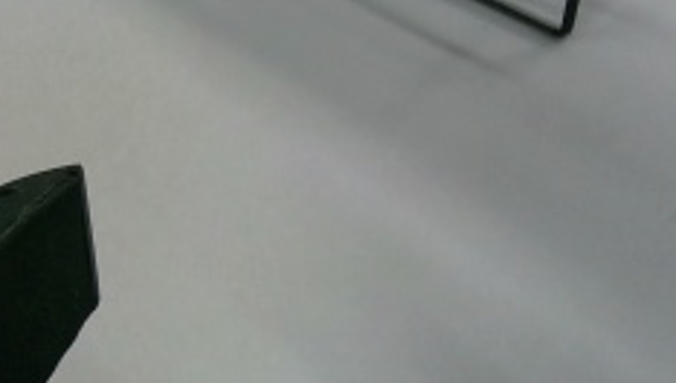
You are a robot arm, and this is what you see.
What is the depth value of the point at (30, 340)?
A: 7.7cm
B: 20.0cm
C: 12.4cm
Answer: A: 7.7cm
How far away does the point at (102, 71) sit from the point where this was shot?
A: 15.4cm
B: 6.1cm
C: 24.3cm
D: 9.7cm
Answer: C: 24.3cm
is the point at (561, 268) closer than 10cm to the camera
A: Yes
B: No
Answer: B: No
